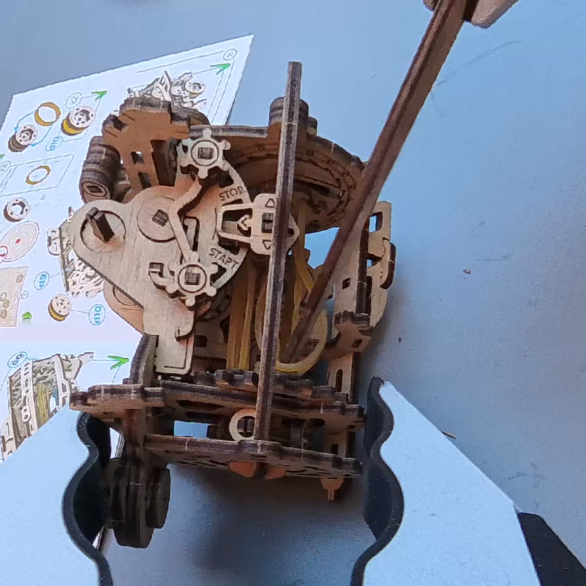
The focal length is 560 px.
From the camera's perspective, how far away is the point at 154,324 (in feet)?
0.408

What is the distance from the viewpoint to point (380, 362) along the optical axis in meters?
0.167

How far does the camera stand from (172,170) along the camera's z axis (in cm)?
13.8

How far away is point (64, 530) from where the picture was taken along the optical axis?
7.8 cm
